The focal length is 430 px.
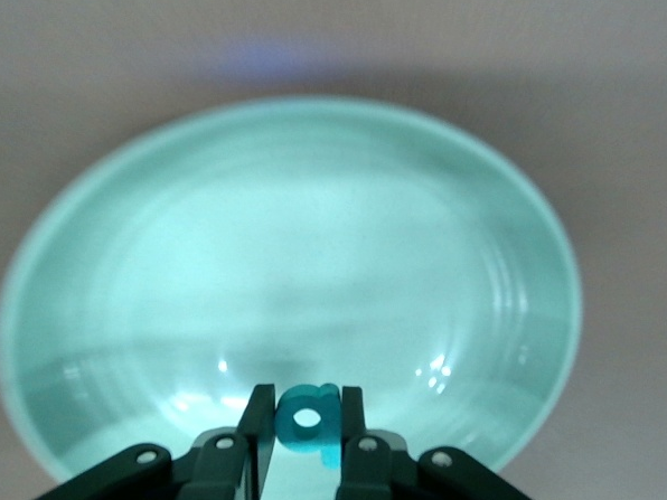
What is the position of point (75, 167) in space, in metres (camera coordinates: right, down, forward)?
(-0.082, -0.026, 0.138)

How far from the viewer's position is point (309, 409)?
15.1 centimetres

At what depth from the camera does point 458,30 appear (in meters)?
0.14

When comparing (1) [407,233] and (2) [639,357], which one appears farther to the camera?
(2) [639,357]

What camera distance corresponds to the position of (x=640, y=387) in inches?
8.82

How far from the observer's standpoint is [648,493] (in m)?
0.27

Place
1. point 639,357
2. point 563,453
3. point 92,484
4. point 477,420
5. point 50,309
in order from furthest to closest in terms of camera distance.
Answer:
point 563,453 > point 639,357 > point 477,420 > point 50,309 > point 92,484

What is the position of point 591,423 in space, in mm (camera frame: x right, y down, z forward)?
(141, 95, 232)

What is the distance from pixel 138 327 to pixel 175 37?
9.8 centimetres

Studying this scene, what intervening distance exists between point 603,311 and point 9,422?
0.863 ft

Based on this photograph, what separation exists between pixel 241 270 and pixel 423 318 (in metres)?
0.07

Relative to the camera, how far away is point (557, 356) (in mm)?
167

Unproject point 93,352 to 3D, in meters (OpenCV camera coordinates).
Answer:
(-0.086, 0.037, 0.155)

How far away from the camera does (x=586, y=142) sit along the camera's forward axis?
15.8 cm

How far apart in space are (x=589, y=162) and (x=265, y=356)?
5.70 inches

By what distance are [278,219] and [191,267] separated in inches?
1.36

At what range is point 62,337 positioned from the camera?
0.15 m

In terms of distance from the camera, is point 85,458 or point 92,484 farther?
point 85,458

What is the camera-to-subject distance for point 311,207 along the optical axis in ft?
0.48

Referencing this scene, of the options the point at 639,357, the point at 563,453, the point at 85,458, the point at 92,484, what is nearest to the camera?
the point at 92,484

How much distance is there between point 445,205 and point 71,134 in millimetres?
123

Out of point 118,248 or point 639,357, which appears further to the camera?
point 639,357

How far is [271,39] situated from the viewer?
5.08 inches
